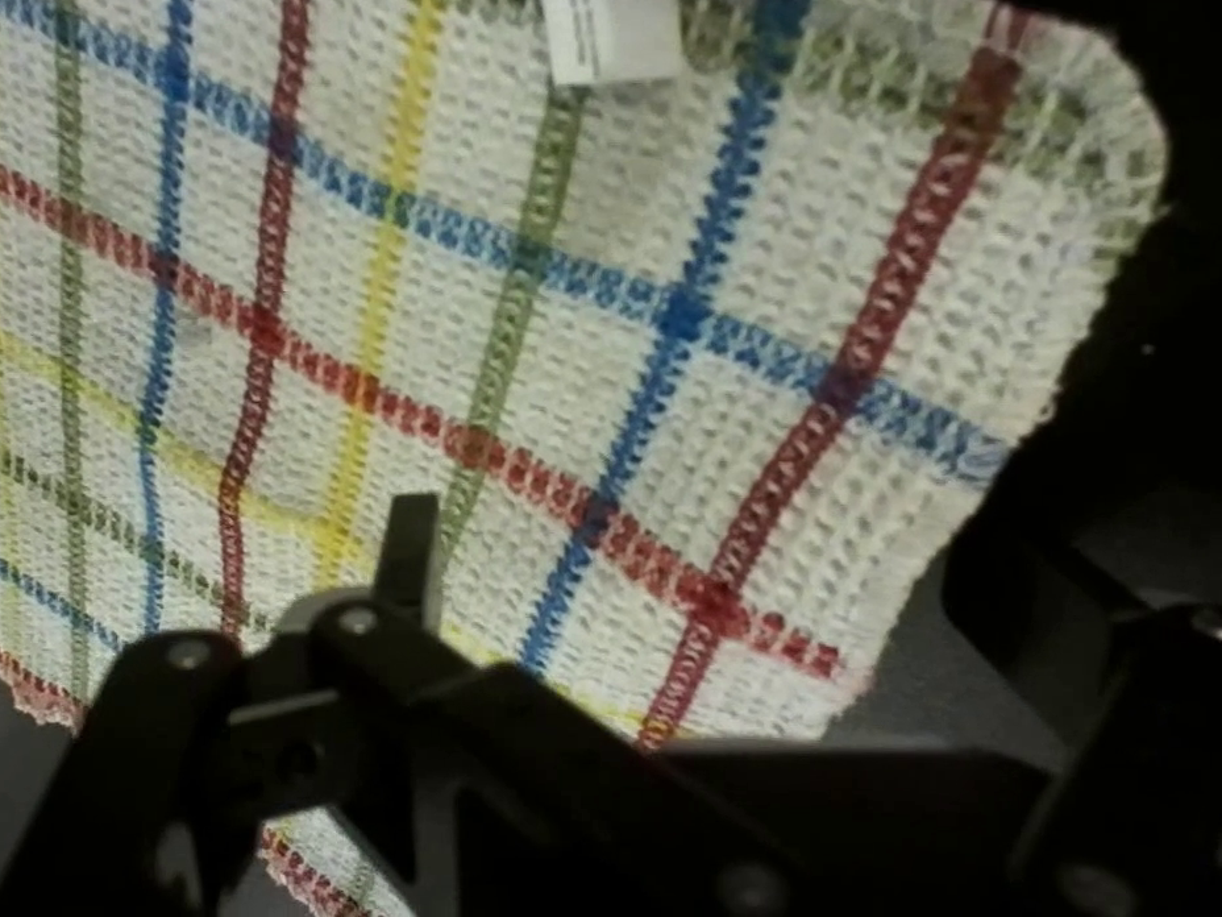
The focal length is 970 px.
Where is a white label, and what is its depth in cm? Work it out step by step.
Position in the image: (612, 28)
Opposite edges: (544, 28), (680, 19)
Size in pixels = sqrt((680 - 544)^2 + (28 - 19)^2) = 136 px
Physical size ≈ 2.1 cm
Distance from the camera = focal length * physical size / size in pixels = 970 * 2.1 / 136 = 15.0 cm
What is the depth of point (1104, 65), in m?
0.125
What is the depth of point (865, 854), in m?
0.083
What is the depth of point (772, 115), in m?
0.147
